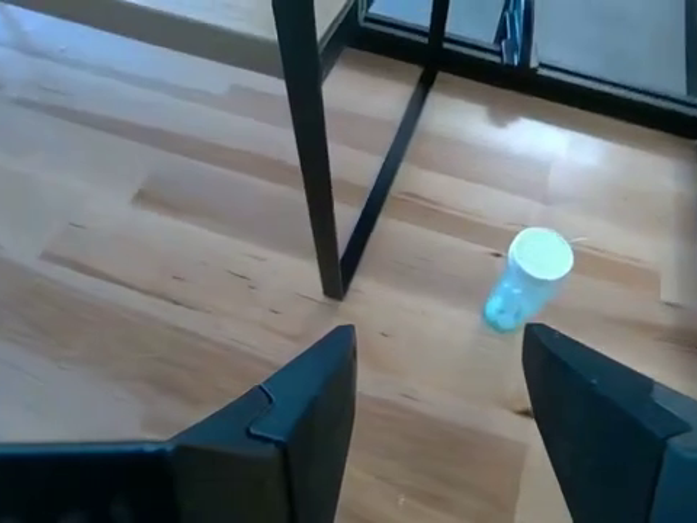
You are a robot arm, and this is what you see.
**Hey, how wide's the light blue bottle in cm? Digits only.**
2.5

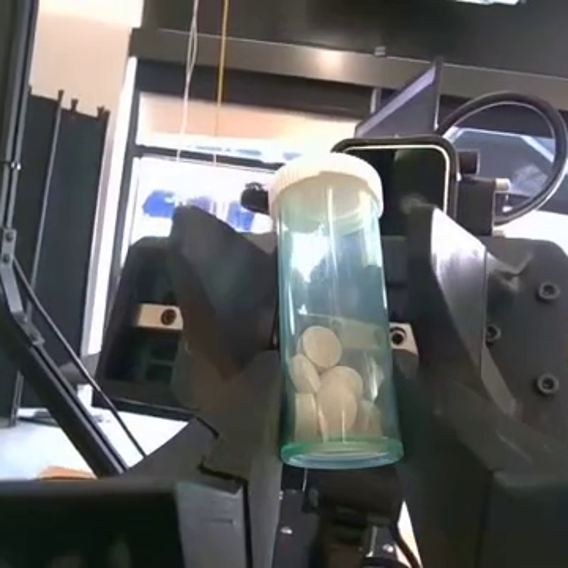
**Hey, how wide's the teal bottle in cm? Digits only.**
2.1

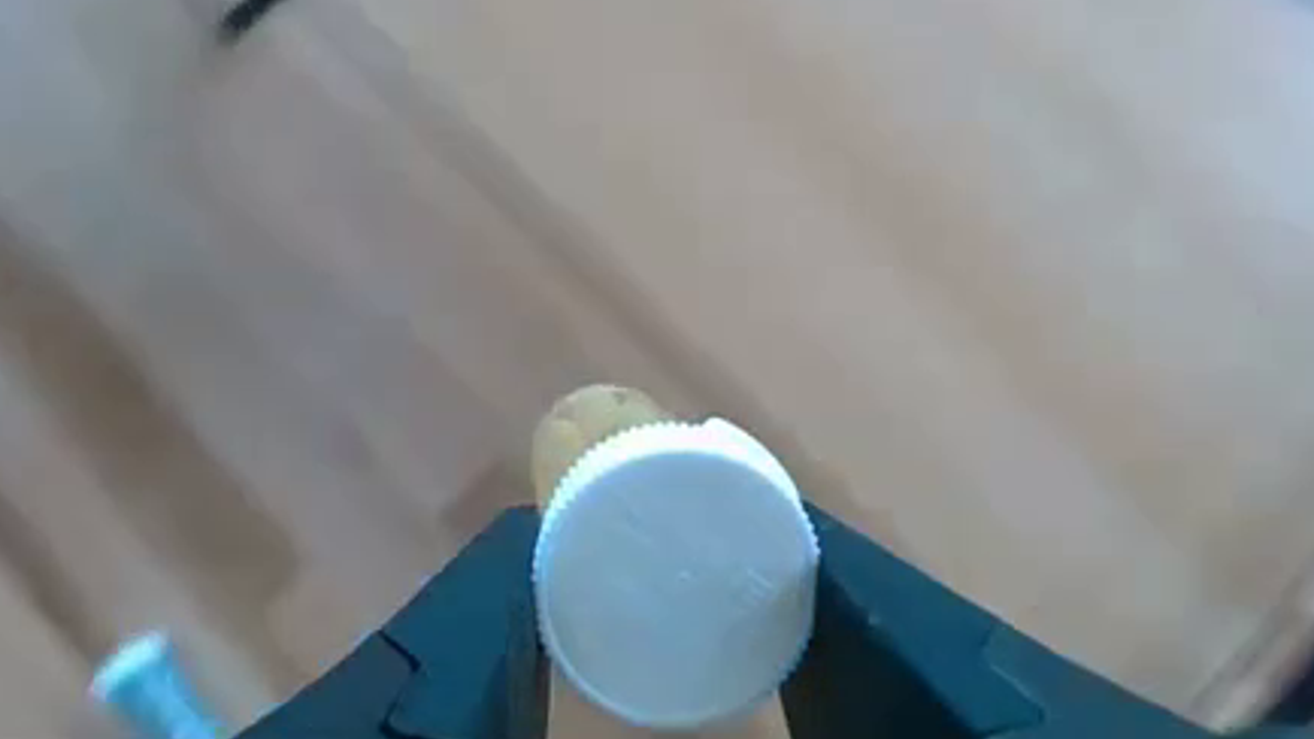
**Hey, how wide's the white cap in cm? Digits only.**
2.5

